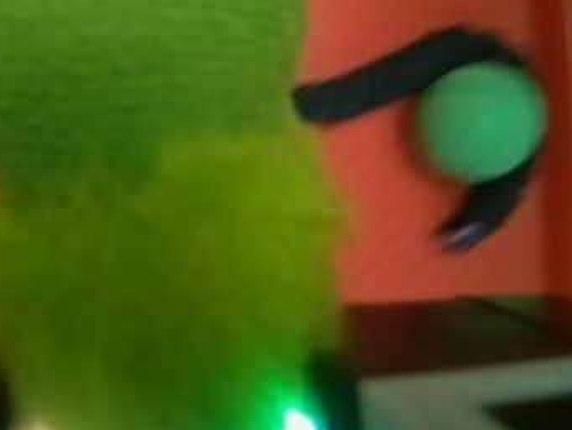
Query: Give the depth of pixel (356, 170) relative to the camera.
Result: 21.3 cm
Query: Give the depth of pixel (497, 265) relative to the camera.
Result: 23.3 cm
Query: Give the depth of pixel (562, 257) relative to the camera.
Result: 23.5 cm
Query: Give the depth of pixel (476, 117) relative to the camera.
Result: 19.1 cm
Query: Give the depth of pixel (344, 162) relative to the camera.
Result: 21.2 cm
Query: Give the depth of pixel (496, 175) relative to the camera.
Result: 20.5 cm
